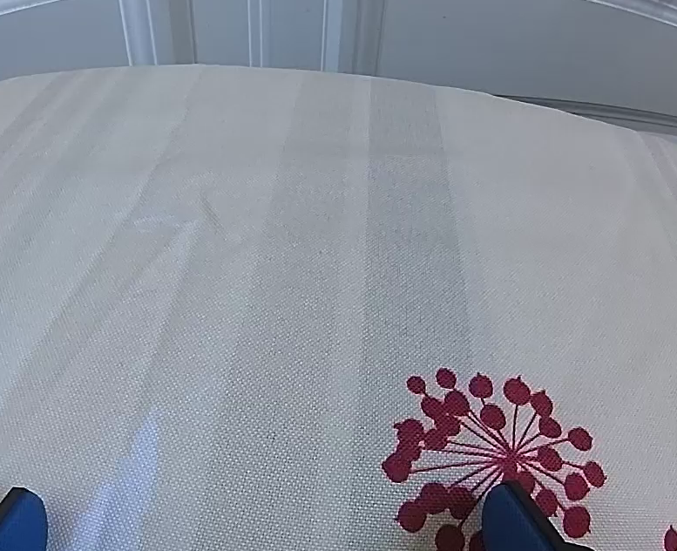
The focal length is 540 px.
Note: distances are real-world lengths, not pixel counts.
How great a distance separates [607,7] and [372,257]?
0.443 m

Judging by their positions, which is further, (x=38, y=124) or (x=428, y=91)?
(x=428, y=91)

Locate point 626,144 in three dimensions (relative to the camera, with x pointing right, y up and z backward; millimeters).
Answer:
(148, 70, -240)

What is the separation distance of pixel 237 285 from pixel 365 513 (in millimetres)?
72

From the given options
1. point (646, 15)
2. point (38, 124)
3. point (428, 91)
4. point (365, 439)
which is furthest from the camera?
point (646, 15)

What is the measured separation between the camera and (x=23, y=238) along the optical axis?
154 mm

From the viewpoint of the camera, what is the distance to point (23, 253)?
15.0 centimetres

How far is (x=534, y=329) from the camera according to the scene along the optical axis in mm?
149

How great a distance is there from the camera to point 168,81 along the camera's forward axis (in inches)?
9.22

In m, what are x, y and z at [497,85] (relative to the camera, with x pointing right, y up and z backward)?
(0.153, 0.180, -0.469)

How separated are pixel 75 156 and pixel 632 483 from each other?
217 mm

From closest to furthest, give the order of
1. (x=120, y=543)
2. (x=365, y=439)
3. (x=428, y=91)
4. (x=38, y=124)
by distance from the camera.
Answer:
1. (x=120, y=543)
2. (x=365, y=439)
3. (x=38, y=124)
4. (x=428, y=91)

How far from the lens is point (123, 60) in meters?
0.345

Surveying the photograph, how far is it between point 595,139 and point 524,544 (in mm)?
208

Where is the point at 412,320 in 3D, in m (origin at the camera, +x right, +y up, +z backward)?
(0.020, -0.012, -0.146)

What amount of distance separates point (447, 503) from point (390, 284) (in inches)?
2.58

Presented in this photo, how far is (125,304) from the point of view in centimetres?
14.0

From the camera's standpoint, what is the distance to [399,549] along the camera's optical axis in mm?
102

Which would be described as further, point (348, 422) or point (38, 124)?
point (38, 124)

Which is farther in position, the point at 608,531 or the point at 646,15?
the point at 646,15

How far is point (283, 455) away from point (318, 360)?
0.028 m

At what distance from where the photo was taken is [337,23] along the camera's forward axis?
395mm

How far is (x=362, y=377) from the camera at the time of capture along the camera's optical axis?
0.132m
